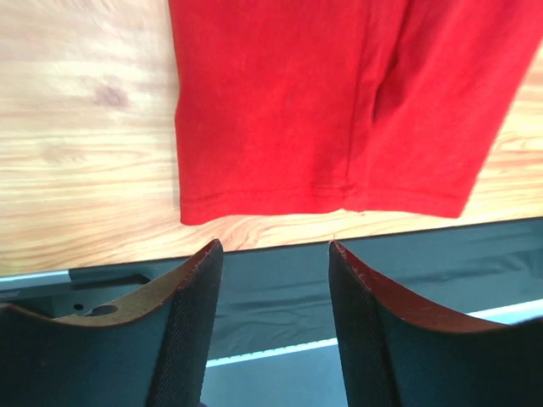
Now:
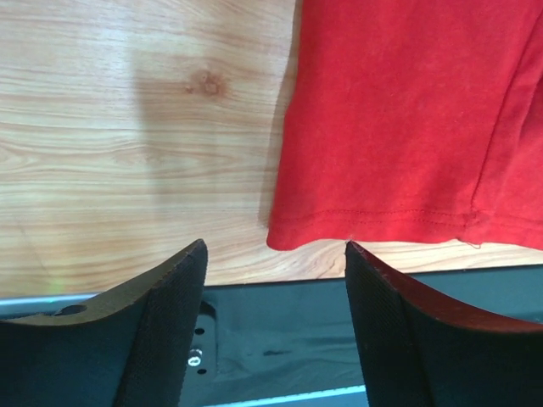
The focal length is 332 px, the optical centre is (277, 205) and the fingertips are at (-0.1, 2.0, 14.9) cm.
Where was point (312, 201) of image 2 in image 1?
[211, 183]
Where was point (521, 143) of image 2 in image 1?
[376, 127]
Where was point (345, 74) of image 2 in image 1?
[216, 81]
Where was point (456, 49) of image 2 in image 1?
[307, 55]
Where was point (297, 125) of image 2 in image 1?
[186, 123]
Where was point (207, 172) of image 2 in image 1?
[123, 166]
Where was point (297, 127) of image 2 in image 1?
[186, 125]
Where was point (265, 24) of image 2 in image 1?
[146, 47]
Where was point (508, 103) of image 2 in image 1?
[359, 95]
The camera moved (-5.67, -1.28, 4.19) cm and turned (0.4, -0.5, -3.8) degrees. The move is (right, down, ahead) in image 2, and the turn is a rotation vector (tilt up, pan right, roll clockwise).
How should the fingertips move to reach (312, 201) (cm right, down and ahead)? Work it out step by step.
In image 1: (211, 183)
Lens distortion: small
Without the rotation = (211, 183) rotated by (-0.4, 0.5, 3.8) degrees = (216, 181)
Disparity in x = 216 − 312 = -96 px
Pixels from centre = 216 − 277 = -61 px
Depth = (focal length × move right − pixels from centre × move ahead) / disparity = (332 × (-5.67) − (-61) × 4.19) / (-96) = (-1882.44 − (-255.59)) / (-96) = -1626.85 / (-96) = 16.9 cm
Right of the camera = (x − centre x) × depth / focal length = (312 − 277) × 16.9 / 332 = 1.8 cm
Down from the camera = (y − centre y) × depth / focal length = (201 − 205) × 16.9 / 332 = -0.2 cm
Offset = (right, down, depth) − fingertips = (1.8, -0.2, 16.9) − (-0.1, 2.0, 14.9) = (1.9, -2.2, 2.0) cm
Between the fingers? no
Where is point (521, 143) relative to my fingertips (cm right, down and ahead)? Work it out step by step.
In image 1: (376, 127)
Lens distortion: small
Without the rotation = (376, 127) rotated by (-0.4, 0.5, 3.8) degrees = (384, 136)
Disparity in x = 384 − 521 = -137 px
Pixels from centre = 384 − 277 = 107 px
Depth = (focal length × move right − pixels from centre × move ahead) / disparity = (332 × (-5.67) − 107 × 4.19) / (-137) = (-1882.44 − 448.33) / (-137) = -2330.77 / (-137) = 17.0 cm
Right of the camera ≈ 12.7 cm
Down from the camera ≈ -3.2 cm
Offset = (right, down, depth) − fingertips = (12.7, -3.2, 17.0) − (-0.1, 2.0, 14.9) = (12.8, -5.2, 2.1) cm
Between the fingers? no
